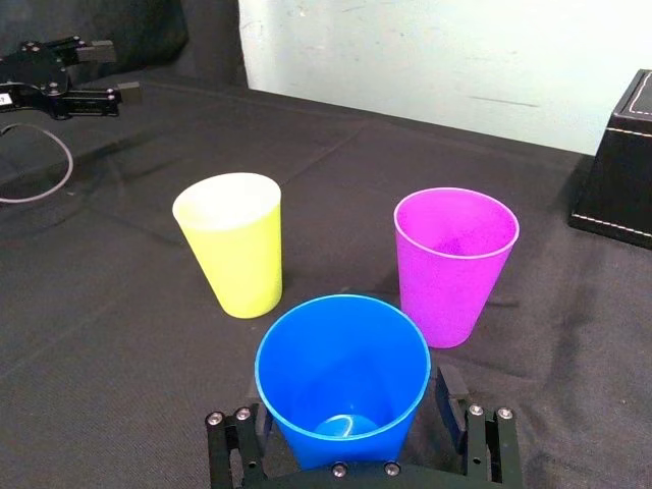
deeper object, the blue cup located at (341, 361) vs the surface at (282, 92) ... the surface at (282, 92)
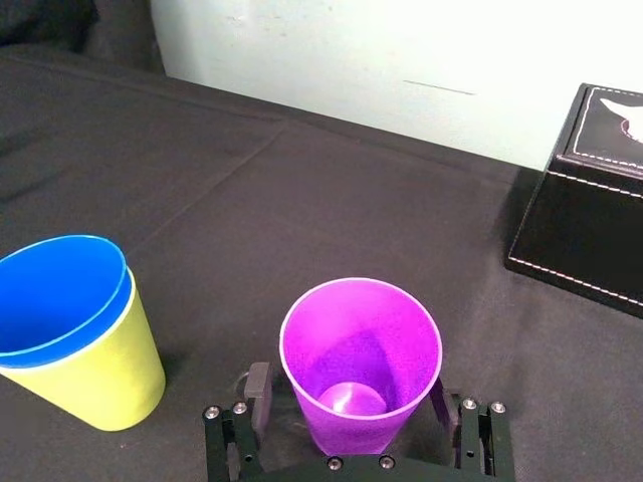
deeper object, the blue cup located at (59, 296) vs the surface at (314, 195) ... the surface at (314, 195)
